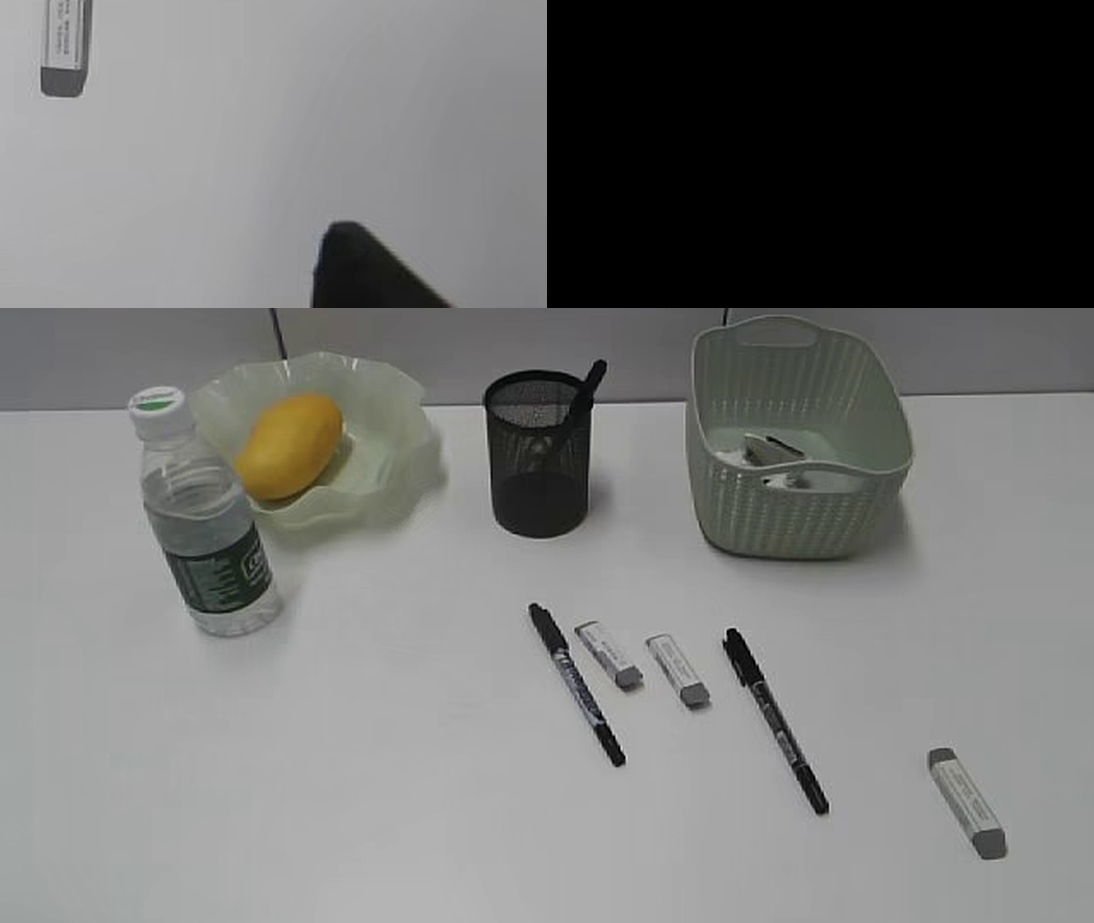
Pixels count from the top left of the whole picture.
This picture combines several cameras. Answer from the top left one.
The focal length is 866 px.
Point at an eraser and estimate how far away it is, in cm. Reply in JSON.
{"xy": [64, 13], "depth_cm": 34.0}
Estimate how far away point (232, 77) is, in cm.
35.1
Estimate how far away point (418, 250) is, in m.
0.35
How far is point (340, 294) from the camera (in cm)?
10.6
